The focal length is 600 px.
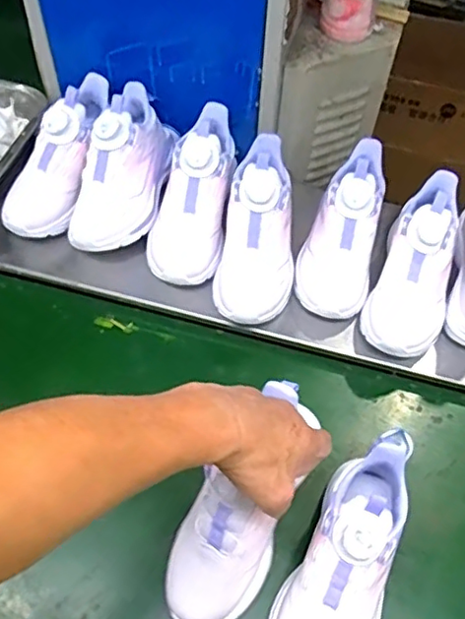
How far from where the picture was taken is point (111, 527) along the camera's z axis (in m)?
0.576

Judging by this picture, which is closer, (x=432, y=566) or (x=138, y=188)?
(x=432, y=566)

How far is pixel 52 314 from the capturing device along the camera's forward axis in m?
0.721

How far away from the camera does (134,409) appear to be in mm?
342

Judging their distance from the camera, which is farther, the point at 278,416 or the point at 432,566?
the point at 432,566

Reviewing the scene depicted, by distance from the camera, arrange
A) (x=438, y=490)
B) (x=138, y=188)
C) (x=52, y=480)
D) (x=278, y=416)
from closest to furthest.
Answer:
(x=52, y=480) < (x=278, y=416) < (x=438, y=490) < (x=138, y=188)

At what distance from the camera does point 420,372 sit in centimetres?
67.7

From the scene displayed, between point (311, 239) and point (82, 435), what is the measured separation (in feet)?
1.490

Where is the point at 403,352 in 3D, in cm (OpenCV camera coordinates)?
(18.2, 4.6, 63.5)

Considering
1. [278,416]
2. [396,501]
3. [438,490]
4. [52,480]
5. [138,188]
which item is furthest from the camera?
[138,188]

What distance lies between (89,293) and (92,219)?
3.65 inches

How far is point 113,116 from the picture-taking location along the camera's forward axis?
0.690m

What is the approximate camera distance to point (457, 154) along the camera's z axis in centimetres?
142.8

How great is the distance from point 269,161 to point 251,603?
44.3 cm

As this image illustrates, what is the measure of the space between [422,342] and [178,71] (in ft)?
1.393

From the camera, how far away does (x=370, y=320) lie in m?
0.659

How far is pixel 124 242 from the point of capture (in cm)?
71.0

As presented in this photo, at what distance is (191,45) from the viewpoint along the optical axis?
0.691m

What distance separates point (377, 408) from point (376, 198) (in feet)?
0.768

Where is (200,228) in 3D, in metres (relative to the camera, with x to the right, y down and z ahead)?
(-0.036, -0.091, 0.690)

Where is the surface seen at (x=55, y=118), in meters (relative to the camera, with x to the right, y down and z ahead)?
(-0.203, -0.219, 0.715)

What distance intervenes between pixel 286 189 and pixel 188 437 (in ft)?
1.263

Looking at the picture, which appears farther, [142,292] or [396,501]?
[142,292]
